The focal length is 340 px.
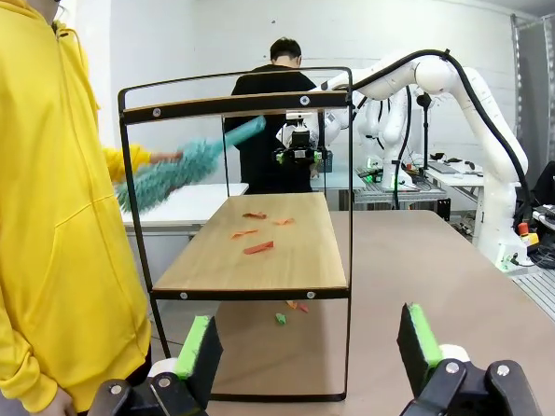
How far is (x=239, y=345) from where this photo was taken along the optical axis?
472 millimetres

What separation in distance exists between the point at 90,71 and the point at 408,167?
7.241 feet

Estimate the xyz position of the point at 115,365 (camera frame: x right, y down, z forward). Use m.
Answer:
(-0.275, 0.258, 0.475)

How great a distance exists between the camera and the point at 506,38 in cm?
302.1

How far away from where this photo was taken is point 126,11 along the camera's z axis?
68.76 inches

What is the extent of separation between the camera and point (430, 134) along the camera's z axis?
3.336 metres

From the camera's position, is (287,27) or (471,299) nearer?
(471,299)

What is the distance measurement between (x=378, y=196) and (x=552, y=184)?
123.9cm

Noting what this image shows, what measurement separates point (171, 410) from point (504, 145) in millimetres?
967

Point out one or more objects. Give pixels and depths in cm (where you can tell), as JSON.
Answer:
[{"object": "blurred duster", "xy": [174, 175]}, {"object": "shelf", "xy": [253, 250], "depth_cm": 40.4}]

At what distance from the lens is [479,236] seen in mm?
897

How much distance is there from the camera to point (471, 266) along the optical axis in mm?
653

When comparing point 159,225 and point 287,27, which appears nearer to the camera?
point 159,225

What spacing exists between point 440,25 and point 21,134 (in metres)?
4.010

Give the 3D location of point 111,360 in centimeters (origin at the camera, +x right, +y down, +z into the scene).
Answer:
(-27.2, 24.2, 46.1)

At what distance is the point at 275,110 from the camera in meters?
0.276

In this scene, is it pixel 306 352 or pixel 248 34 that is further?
pixel 248 34

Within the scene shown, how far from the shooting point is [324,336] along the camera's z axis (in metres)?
0.481
